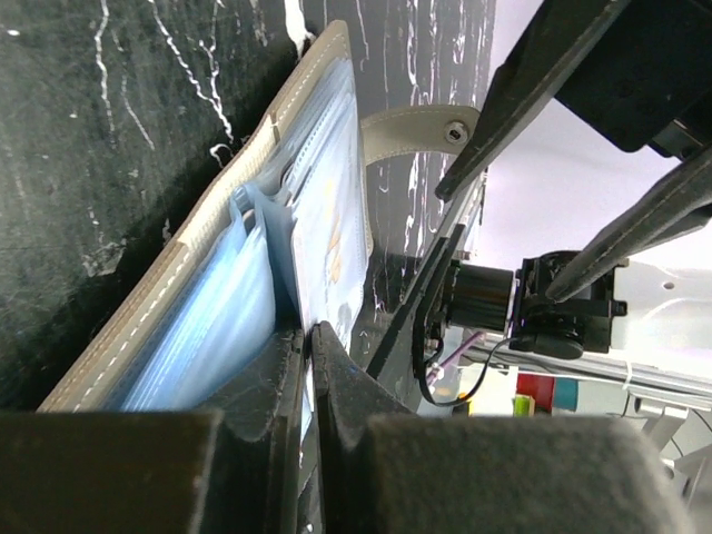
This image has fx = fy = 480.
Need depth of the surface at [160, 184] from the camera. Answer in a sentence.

Relative to the camera, the surface at [160, 184] sits at a depth of 9.3 centimetres.

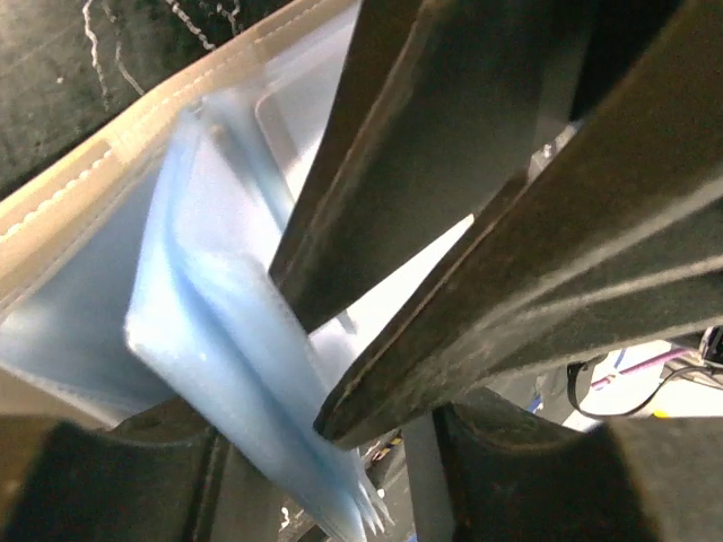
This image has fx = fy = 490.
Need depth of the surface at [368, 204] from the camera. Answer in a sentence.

Relative to the camera, the surface at [368, 204] sits at a depth of 7.5 centimetres.

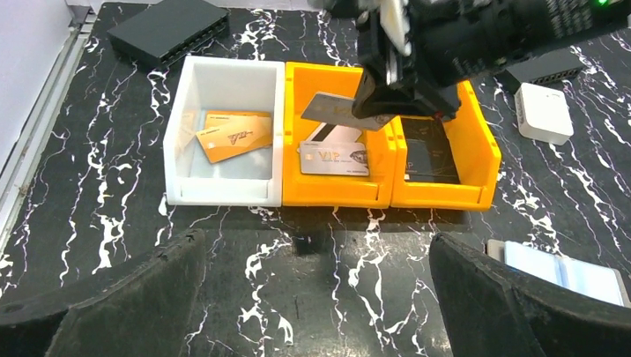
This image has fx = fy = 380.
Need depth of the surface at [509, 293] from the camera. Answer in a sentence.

Relative to the camera, the surface at [509, 293] sits at a depth of 8.6 centimetres.

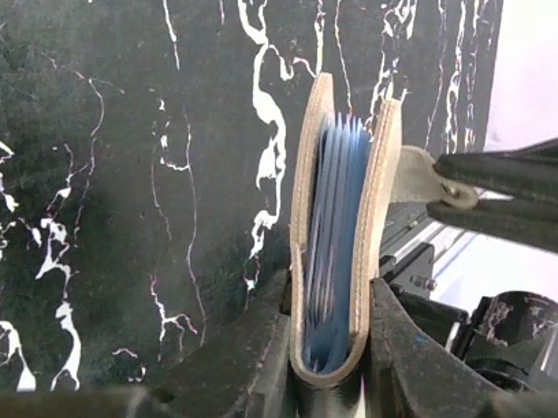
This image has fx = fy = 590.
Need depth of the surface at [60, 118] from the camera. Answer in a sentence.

Relative to the camera, the surface at [60, 118] sits at a depth of 18.8 centimetres.

